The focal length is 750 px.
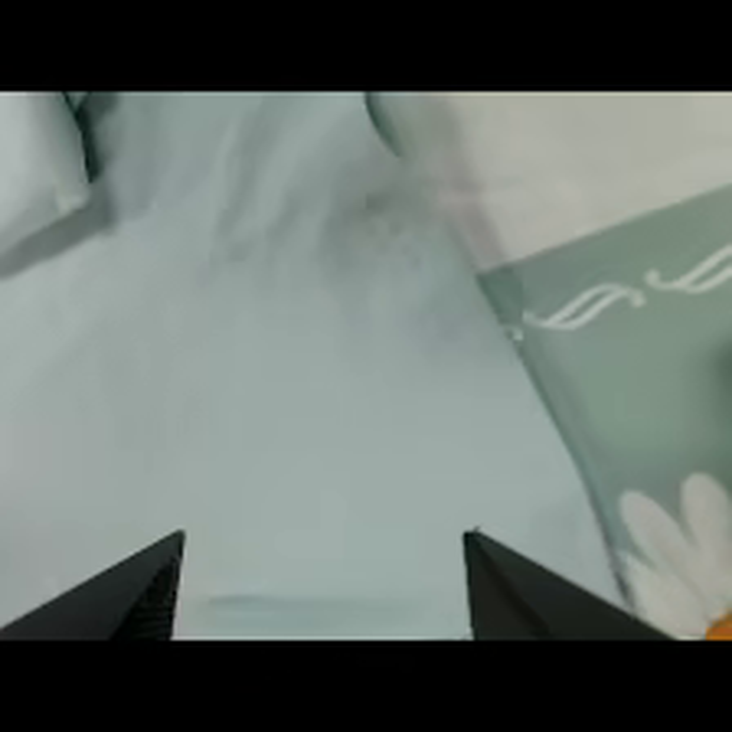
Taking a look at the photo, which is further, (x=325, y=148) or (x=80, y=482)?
(x=80, y=482)

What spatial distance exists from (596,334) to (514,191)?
0.047m

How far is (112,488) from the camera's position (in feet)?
1.224

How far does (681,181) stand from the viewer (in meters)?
0.189

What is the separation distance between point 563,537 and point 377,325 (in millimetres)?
92

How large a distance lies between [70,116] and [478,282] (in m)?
0.178

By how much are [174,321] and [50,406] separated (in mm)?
107

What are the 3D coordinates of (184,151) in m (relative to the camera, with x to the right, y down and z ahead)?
(-0.049, -0.094, 0.275)

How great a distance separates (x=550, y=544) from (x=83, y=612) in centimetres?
15.7

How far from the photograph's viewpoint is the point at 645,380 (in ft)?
0.686

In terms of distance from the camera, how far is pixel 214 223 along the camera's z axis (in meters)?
0.279

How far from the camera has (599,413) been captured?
22.0 cm

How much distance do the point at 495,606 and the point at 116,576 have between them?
86mm

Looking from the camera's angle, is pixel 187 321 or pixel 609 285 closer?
pixel 609 285

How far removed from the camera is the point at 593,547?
0.234 meters

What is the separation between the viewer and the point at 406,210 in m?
0.233

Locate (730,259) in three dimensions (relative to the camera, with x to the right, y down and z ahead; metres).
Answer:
(0.104, -0.037, 0.189)

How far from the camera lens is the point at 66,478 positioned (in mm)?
391

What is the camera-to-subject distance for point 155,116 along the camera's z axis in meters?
0.277

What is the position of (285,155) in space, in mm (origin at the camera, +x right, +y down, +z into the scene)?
(-11, -84, 250)

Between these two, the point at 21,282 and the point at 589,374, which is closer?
the point at 589,374
